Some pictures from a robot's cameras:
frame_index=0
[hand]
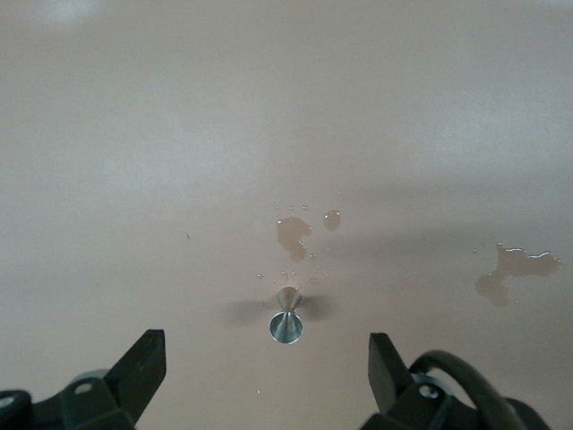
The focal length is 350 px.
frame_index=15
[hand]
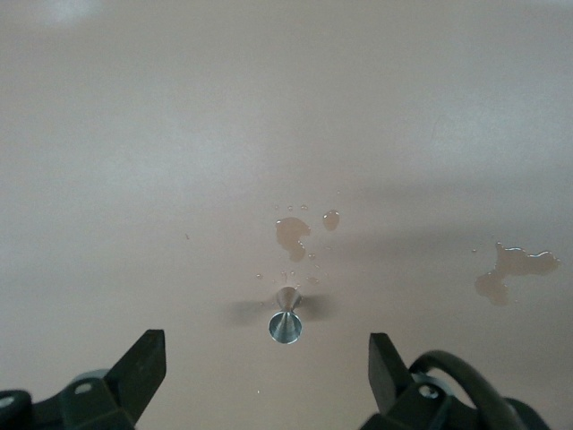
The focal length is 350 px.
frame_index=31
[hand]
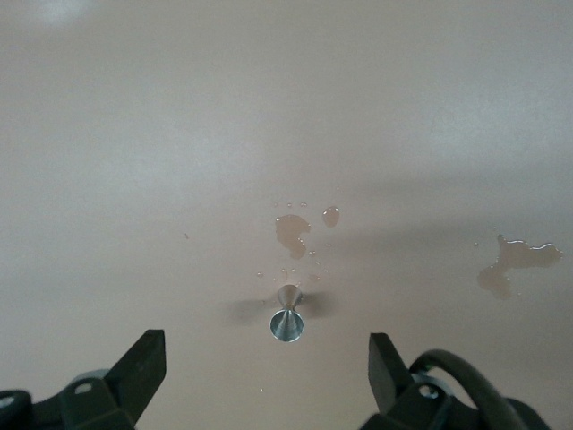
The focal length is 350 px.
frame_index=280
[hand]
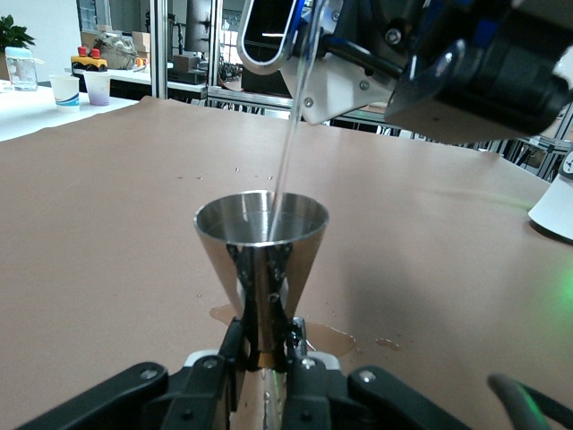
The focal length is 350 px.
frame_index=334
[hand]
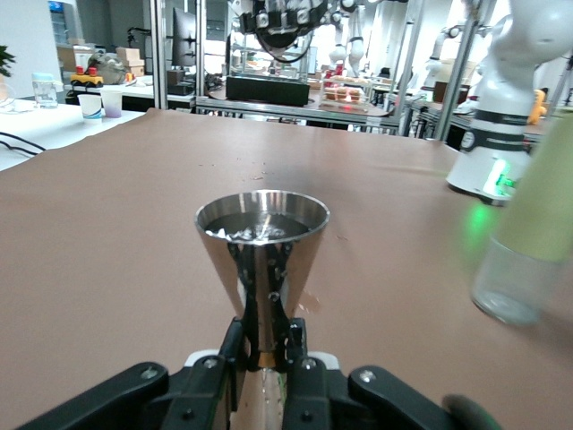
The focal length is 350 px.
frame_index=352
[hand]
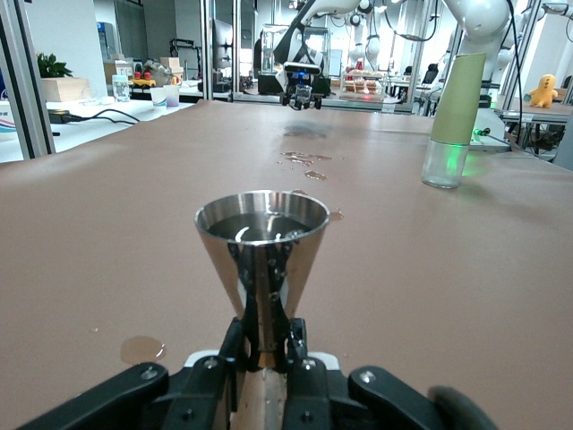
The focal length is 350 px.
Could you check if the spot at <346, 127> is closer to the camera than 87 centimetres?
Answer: no
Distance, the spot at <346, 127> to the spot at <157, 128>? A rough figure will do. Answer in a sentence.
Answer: A string stretched from the spot at <346, 127> to the spot at <157, 128> would measure 64 centimetres.
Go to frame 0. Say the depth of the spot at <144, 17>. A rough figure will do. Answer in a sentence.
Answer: The distance from the camera to the spot at <144, 17> is 55 centimetres.
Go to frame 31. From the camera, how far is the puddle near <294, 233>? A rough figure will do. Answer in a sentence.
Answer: The camera sees the puddle near <294, 233> at a depth of 58 centimetres.
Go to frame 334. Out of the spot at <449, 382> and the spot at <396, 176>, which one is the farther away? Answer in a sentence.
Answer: Between the spot at <449, 382> and the spot at <396, 176>, the object deeper in the scene is the spot at <396, 176>.
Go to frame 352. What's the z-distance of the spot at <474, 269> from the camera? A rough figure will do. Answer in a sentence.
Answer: From where the picture was taken, the spot at <474, 269> is about 39 centimetres away.
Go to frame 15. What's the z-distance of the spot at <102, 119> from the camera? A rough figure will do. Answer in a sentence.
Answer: The z-distance from the camera to the spot at <102, 119> is 57 centimetres.
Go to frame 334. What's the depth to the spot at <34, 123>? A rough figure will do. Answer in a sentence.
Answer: The distance between the lens and the spot at <34, 123> is 103 centimetres.
